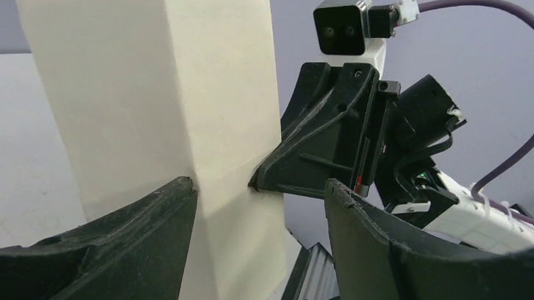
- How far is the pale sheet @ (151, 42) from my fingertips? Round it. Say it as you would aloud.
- Three inches.
